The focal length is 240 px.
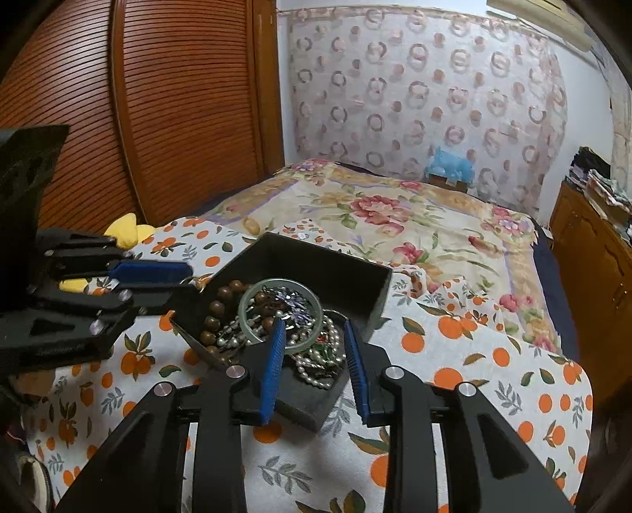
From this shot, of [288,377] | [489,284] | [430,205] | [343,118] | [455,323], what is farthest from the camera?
[343,118]

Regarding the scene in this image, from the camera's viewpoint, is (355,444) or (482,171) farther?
(482,171)

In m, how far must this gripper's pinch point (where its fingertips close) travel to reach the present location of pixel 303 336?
0.067

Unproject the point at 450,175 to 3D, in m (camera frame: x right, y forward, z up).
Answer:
(1.000, 1.498, 0.672)

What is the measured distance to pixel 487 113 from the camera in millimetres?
1160

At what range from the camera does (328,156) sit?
6.678ft

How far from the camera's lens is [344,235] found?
82.8cm

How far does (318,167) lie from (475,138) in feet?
4.077

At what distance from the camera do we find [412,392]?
0.209 ft

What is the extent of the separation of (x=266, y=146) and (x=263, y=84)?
367 mm

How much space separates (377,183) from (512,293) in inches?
33.93

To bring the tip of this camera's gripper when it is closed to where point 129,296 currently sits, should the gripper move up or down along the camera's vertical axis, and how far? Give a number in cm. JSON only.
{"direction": "up", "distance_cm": 2.1}

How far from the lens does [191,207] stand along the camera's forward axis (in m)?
0.952

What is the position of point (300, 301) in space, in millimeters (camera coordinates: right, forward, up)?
(-12, 215, -31)

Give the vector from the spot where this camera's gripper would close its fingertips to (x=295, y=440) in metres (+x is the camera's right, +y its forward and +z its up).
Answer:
(-0.015, 0.011, -0.087)

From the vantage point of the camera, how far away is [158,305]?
11.0cm

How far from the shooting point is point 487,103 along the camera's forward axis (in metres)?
1.111

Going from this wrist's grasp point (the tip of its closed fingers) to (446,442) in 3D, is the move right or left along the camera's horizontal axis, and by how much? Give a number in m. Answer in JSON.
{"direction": "right", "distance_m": 0.041}

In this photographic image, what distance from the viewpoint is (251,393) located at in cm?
7.0

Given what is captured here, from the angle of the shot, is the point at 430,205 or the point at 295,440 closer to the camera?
the point at 295,440

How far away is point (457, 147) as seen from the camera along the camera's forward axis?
1.454 m

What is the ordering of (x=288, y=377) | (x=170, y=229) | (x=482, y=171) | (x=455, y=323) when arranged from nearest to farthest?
(x=288, y=377) < (x=455, y=323) < (x=170, y=229) < (x=482, y=171)

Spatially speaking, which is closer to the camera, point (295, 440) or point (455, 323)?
point (295, 440)

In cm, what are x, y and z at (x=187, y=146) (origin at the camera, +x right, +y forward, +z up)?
(-52.5, 82.0, 49.8)

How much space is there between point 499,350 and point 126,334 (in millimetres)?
393

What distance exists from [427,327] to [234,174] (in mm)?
1162

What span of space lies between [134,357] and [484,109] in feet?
6.911
